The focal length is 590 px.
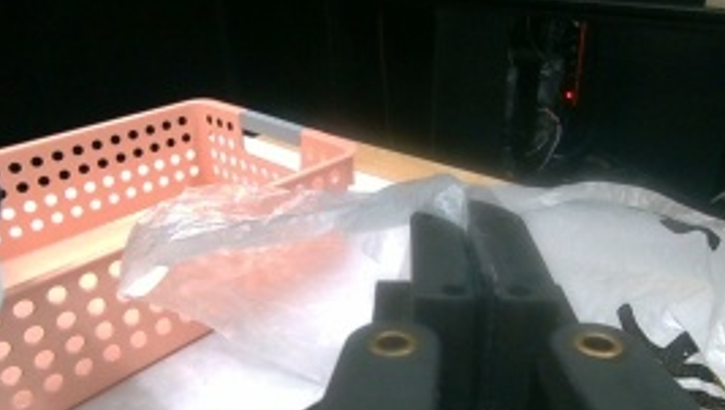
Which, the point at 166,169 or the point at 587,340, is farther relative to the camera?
the point at 166,169

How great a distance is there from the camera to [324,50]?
141.0 cm

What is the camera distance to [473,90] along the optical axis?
156.2cm

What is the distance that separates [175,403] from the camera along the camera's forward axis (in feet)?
1.045

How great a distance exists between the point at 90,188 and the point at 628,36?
1.756m

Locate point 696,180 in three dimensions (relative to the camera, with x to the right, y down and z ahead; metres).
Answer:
(1.022, -0.075, 1.722)

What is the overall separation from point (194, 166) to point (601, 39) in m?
1.705

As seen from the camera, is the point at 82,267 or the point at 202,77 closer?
the point at 82,267

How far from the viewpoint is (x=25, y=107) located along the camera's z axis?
1098 mm

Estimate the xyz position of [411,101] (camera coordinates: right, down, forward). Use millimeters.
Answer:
(124, -253, 1468)

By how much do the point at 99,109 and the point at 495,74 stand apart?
99.3cm

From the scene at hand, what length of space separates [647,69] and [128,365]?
1837 mm

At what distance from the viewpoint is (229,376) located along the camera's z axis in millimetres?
333

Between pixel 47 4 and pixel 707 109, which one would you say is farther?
pixel 707 109

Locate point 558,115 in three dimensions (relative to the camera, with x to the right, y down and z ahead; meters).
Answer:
(0.678, -0.309, 2.004)

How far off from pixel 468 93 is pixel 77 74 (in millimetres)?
899

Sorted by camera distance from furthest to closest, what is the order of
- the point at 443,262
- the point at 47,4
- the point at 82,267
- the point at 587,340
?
the point at 47,4
the point at 82,267
the point at 443,262
the point at 587,340

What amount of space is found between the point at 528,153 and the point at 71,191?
164.3cm

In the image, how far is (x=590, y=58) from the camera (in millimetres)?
1940

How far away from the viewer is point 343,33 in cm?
140.3

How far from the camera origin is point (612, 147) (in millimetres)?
1948

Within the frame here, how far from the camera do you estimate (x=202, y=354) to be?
353 millimetres

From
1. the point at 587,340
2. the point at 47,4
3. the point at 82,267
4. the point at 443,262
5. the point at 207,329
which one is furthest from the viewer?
the point at 47,4
